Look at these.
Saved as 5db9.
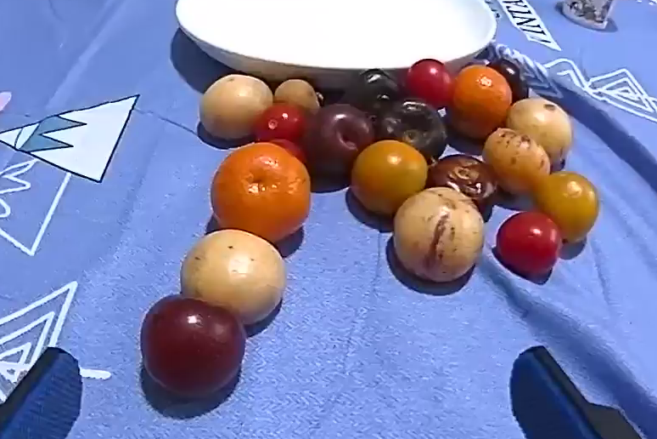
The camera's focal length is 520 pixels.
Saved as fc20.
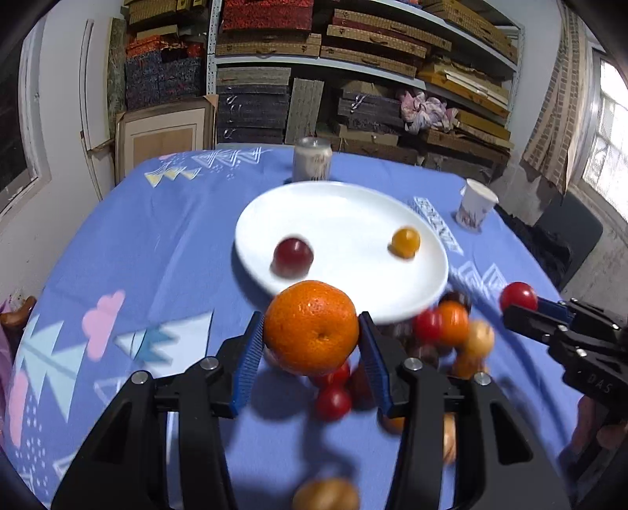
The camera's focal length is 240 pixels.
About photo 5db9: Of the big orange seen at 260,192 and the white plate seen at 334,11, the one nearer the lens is the big orange.
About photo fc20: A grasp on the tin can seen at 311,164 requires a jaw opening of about 2.4 inches.
